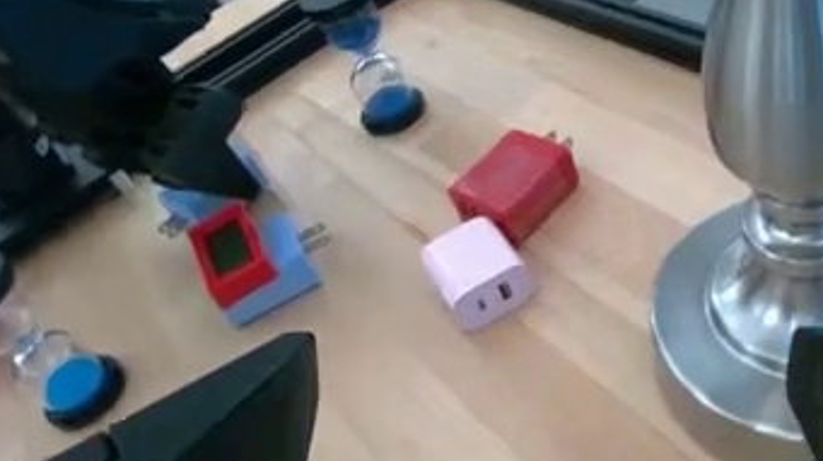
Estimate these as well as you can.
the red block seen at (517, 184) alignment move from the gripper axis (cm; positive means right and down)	0.3, 6.4
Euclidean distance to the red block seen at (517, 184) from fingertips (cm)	30.6
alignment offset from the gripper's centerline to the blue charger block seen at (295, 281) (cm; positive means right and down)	-11.9, 12.0
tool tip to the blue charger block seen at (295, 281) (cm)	34.5
